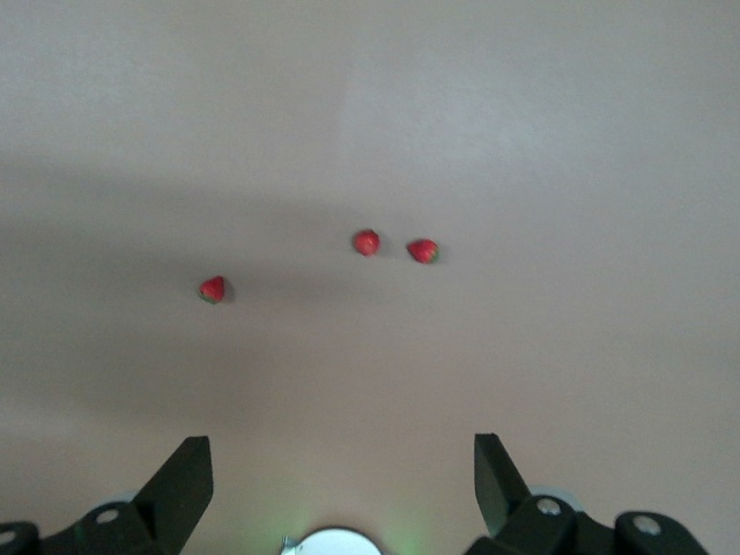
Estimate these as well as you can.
up/down move to align with the red strawberry @ <424, 251> (tool frame): up 4.8 centimeters
left or right the red strawberry @ <424, 251>: right
